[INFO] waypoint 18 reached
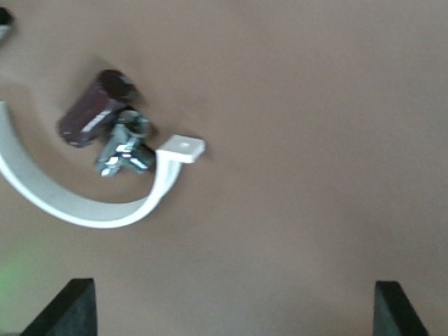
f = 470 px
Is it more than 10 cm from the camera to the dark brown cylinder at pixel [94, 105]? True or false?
True.

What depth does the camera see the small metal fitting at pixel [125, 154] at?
35.8 cm.

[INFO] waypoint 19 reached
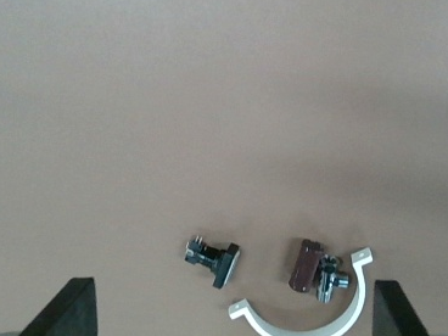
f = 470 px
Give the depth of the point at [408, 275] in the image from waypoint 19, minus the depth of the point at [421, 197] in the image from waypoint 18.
29.1 cm.

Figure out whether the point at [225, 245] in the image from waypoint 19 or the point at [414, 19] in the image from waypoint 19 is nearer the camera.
The point at [414, 19] in the image from waypoint 19.

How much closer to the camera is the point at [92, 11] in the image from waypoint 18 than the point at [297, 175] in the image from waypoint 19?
26.4 cm.

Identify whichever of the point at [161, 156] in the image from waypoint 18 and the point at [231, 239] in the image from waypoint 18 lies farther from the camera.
The point at [231, 239] in the image from waypoint 18.

